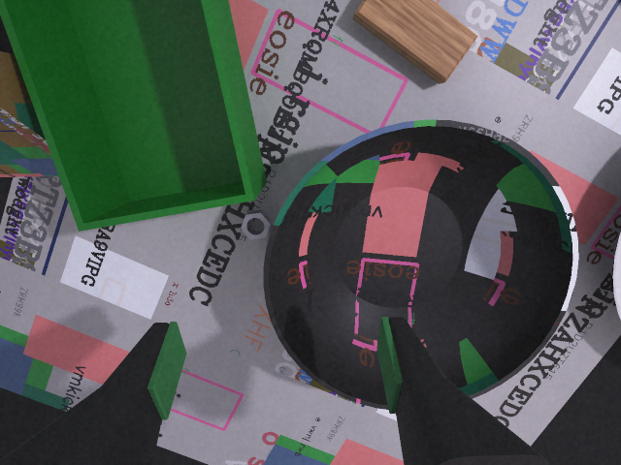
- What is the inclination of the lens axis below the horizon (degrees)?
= 74
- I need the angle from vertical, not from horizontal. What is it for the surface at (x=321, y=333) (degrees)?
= 37
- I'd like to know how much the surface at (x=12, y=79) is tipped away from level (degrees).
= 90
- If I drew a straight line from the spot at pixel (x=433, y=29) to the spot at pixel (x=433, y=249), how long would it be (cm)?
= 10.0
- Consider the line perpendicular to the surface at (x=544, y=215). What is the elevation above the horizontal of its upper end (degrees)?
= 22
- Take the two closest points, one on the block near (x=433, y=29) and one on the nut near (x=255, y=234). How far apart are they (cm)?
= 9.4
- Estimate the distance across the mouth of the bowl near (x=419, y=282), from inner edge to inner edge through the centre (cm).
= 12.3
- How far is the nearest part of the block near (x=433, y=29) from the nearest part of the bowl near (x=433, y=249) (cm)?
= 2.7
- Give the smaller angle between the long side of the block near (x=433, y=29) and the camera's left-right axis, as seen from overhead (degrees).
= 34
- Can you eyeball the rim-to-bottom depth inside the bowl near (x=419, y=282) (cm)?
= 4.0
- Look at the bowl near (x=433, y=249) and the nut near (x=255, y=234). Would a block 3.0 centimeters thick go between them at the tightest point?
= No
